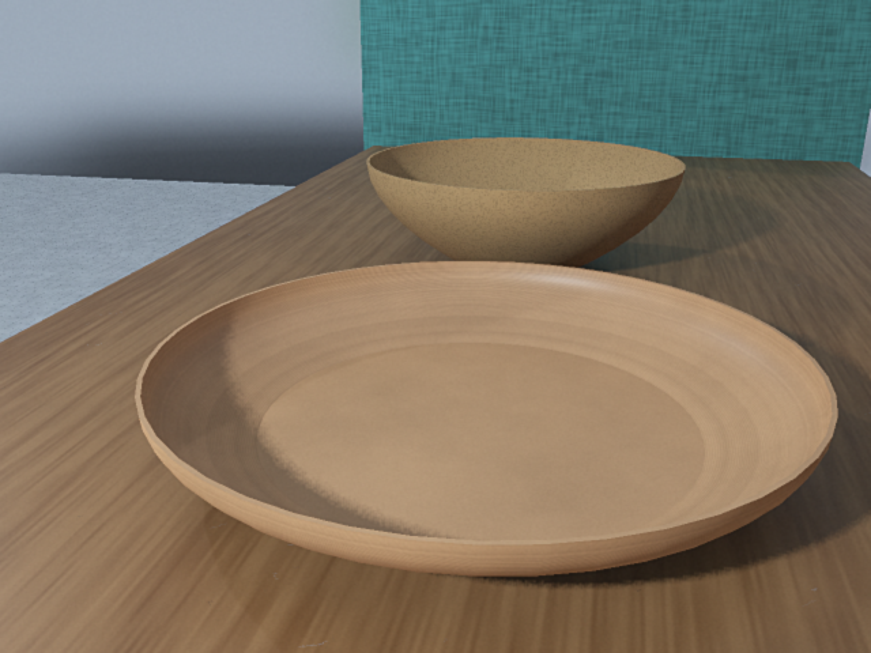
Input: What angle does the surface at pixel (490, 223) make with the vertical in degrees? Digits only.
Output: 32
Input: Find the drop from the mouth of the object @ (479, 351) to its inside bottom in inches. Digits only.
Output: 1
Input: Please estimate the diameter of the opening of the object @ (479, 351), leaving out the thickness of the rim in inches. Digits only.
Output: 9
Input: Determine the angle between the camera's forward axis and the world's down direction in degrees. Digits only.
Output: 70
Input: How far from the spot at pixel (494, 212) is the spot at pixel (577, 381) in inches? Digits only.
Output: 5
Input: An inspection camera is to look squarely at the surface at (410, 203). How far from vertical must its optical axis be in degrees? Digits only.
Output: 65
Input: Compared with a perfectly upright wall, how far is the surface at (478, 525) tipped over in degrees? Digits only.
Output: 90
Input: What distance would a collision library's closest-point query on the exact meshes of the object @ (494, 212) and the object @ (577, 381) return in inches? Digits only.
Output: 1
